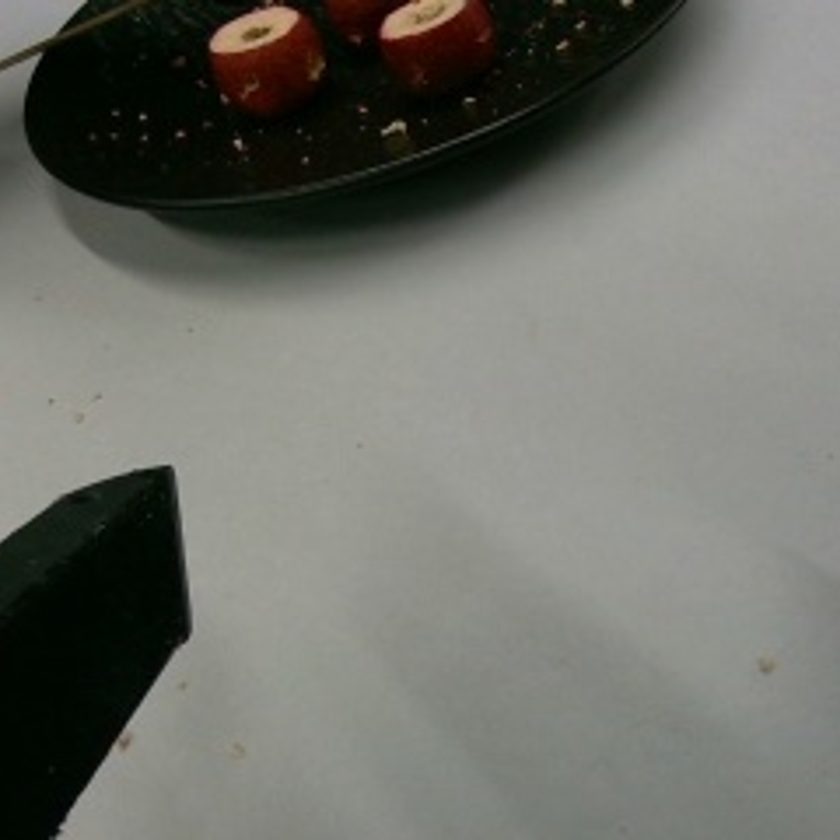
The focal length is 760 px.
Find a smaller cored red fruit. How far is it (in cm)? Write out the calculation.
Pixel: (267, 61)
Edges: (215, 80), (318, 46)
Span in the image = √((318 − 215)² + (80 − 46)²) = 108 px
Real span ≈ 2.9 cm
Distance from the camera = focal length × real span ÷ span in the image = 760 × 2.9 ÷ 108 = 20.4 cm
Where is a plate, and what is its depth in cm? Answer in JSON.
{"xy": [141, 138], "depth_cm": 20.9}
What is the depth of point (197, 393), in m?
0.167
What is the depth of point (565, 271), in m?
0.165
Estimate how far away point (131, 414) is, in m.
0.168
